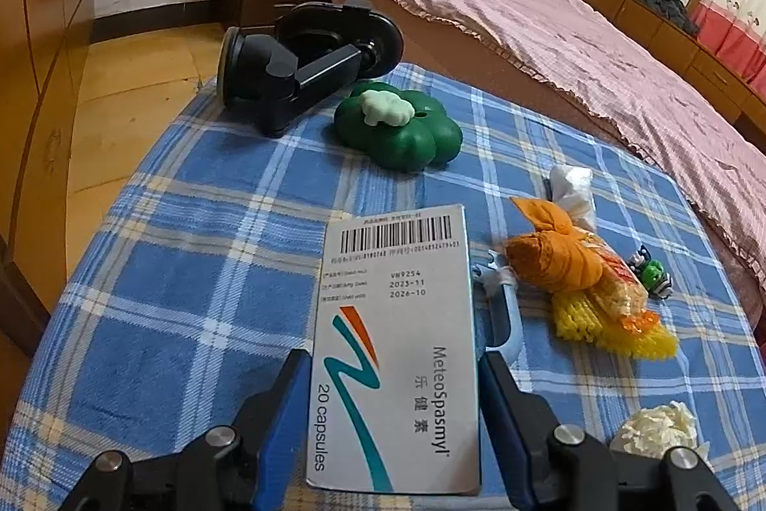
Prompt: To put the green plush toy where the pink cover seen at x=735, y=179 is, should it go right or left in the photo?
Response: right

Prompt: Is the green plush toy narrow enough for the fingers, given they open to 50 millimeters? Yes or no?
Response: no

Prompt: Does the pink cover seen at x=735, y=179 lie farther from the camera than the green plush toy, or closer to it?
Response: farther

